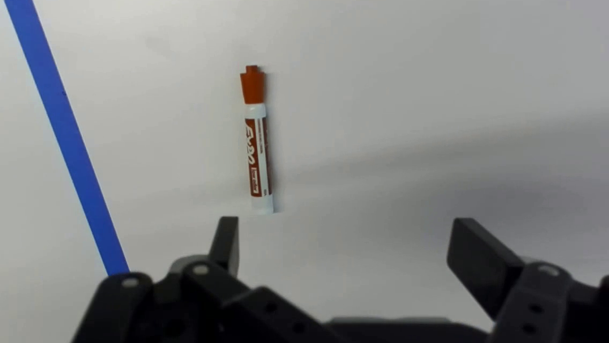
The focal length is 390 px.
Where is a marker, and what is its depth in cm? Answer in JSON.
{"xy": [252, 77], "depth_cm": 29.6}
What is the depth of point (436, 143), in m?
0.308
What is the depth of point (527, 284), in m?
0.106
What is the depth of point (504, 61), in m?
0.282
